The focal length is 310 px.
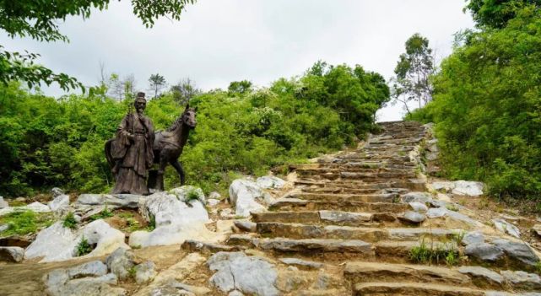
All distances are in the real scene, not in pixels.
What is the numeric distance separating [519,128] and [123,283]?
7069 mm

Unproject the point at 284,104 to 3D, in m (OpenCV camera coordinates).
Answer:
(0.53, -1.60, 11.44)

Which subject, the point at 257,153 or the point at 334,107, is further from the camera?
the point at 334,107

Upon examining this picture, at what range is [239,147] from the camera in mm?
8055

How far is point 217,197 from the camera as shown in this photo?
6.25m

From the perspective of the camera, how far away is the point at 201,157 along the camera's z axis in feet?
22.6

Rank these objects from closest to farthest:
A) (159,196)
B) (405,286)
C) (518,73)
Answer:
(405,286), (159,196), (518,73)

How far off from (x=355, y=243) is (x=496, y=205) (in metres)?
3.51

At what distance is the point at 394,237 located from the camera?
3.71 meters

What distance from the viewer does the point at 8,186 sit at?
8.64 meters

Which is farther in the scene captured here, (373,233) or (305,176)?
(305,176)

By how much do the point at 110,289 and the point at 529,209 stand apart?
243 inches

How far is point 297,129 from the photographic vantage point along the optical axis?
1098 centimetres

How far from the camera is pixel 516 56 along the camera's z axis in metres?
6.23

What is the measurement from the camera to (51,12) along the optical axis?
123 inches

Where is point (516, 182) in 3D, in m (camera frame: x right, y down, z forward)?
(4.26, 0.60, 5.33)

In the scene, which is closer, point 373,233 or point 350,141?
point 373,233

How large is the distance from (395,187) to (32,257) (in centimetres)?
596

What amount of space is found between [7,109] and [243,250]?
988cm

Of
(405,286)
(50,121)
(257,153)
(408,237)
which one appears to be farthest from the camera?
(50,121)

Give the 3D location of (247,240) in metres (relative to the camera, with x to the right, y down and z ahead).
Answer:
(-0.29, 1.17, 3.89)

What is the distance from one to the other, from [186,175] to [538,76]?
7124 millimetres

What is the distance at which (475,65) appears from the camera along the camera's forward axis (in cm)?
711
